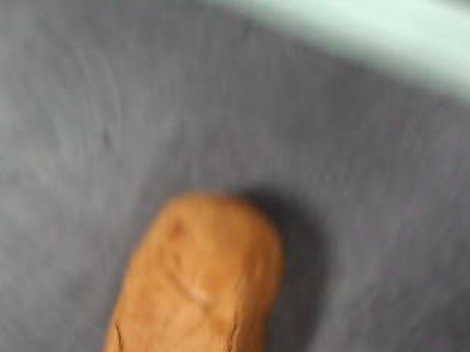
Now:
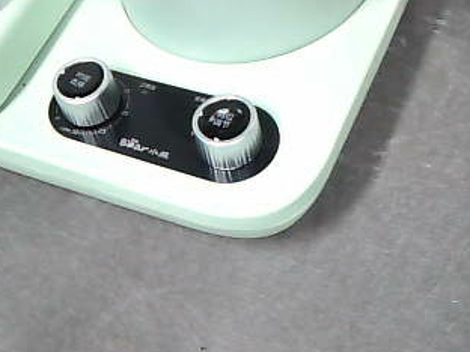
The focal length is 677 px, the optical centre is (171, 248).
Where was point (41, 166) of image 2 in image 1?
[351, 28]
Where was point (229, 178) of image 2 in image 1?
out of view
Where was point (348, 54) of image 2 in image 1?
out of view
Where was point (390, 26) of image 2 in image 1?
out of view
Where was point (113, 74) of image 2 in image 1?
out of view
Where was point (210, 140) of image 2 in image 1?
out of view
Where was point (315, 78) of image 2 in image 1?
out of view
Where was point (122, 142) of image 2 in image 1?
out of view
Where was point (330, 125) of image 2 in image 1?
out of view
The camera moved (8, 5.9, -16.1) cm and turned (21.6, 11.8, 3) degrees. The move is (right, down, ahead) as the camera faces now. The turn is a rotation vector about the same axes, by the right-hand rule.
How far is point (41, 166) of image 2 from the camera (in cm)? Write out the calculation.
Match in image 1: (351, 28)
Lens distortion: small
Corrected for the turn = (351, 28) rotated by (-21.6, -11.8, -3) degrees = (197, 289)
Shift in x = 197 - 41 = 156 px
Pixels from centre = 197 - 171 = 26 px
Depth = (focal length * move right - pixels from centre * move ahead) / shift = (677 * 8 - 26 * (-16.1)) / 156 = (5416 - (-418.6)) / 156 = 5834.6 / 156 = 37.4 cm
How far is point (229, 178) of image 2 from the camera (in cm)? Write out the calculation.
Match in image 1: out of view, so can't triangulate
Estimated depth: about 33.9 cm
